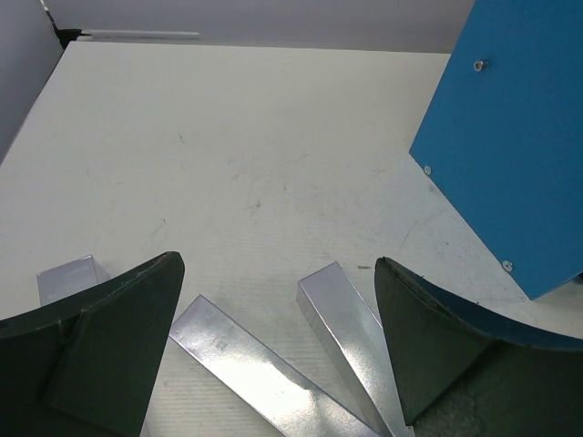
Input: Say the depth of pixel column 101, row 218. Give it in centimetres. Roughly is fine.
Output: 36 cm.
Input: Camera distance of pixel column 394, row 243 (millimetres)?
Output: 352 mm.
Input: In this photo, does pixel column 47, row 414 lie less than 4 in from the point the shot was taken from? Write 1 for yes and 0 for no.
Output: 1
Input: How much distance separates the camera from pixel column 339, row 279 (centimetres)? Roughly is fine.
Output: 28 cm.
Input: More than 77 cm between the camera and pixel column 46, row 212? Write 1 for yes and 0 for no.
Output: 0
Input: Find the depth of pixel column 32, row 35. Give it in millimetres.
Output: 504 mm.
